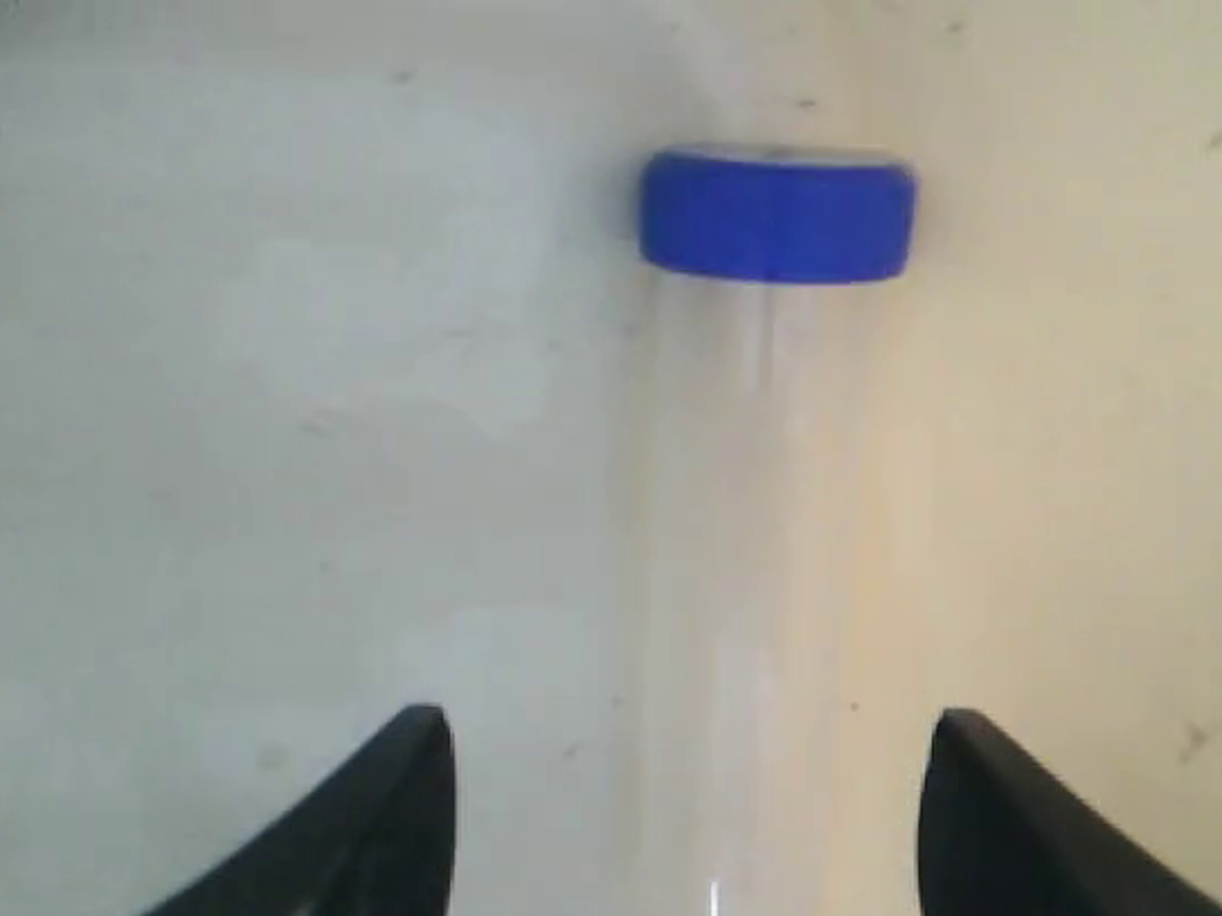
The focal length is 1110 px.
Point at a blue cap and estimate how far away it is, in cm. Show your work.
Location: (730, 212)
Edge pixels: (640, 207), (912, 224)
Size in pixels = √((912 − 640)² + (224 − 207)²) = 273 px
Actual size ≈ 3.3 cm
Depth = focal length × actual size / size in pixels = 1110 × 3.3 / 273 = 13.4 cm
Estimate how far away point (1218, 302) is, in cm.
10.8
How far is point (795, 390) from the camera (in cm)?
15.6
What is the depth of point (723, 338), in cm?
14.9
